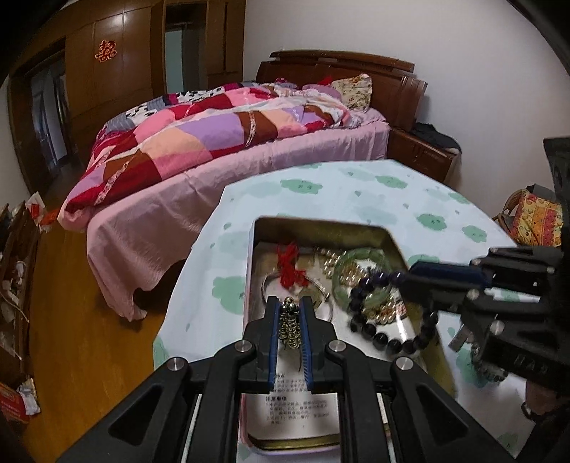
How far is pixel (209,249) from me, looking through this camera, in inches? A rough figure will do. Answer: 10 inches
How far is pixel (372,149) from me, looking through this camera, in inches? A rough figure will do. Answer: 54 inches
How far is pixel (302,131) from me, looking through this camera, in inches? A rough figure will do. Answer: 41 inches
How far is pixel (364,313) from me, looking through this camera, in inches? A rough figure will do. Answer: 7 inches
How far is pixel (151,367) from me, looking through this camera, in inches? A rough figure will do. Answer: 24 inches
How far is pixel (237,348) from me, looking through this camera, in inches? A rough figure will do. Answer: 3 inches
